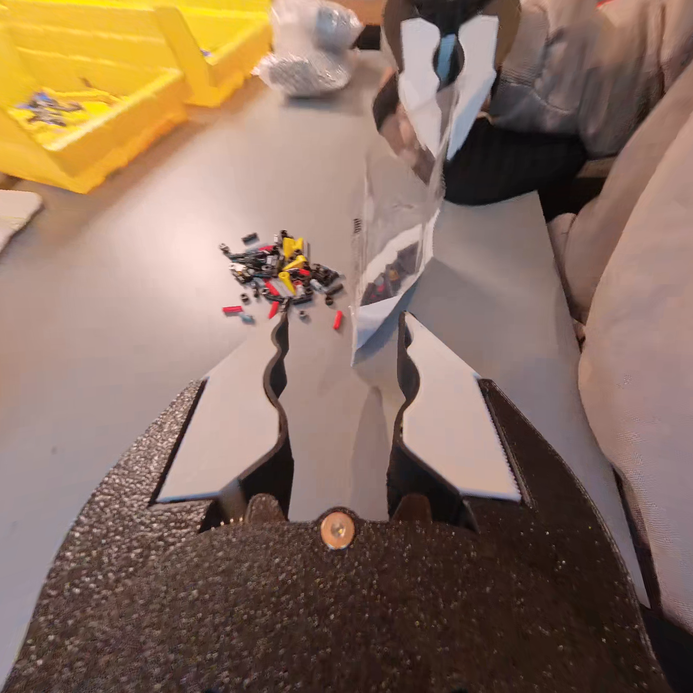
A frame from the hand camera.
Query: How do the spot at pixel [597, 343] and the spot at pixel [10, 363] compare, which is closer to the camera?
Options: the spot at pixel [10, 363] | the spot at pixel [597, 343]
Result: the spot at pixel [597, 343]
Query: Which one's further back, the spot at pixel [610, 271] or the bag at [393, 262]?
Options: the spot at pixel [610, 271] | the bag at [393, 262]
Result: the spot at pixel [610, 271]
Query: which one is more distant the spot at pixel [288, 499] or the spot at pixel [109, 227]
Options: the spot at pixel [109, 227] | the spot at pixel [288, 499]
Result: the spot at pixel [109, 227]
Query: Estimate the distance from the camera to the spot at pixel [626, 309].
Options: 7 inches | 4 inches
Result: 7 inches
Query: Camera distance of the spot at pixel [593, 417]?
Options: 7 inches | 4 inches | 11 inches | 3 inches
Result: 7 inches
